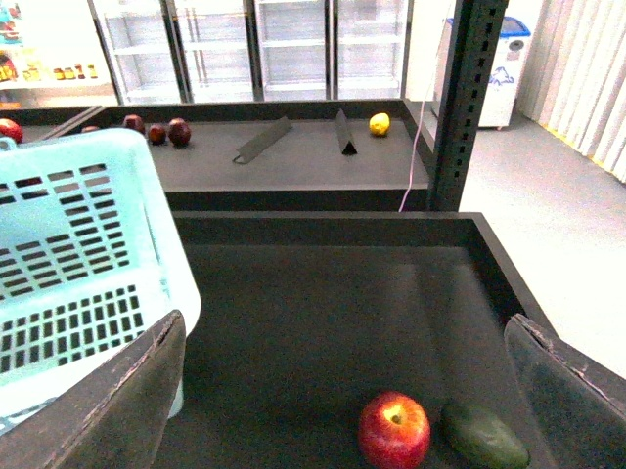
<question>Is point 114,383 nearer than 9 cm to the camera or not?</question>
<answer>yep</answer>
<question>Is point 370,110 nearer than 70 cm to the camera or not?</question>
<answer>nope</answer>
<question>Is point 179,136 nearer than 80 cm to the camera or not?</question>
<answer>nope</answer>
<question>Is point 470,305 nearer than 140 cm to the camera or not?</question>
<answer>yep</answer>
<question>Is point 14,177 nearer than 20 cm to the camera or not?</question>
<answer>nope</answer>
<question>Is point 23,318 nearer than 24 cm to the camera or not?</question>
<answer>nope</answer>
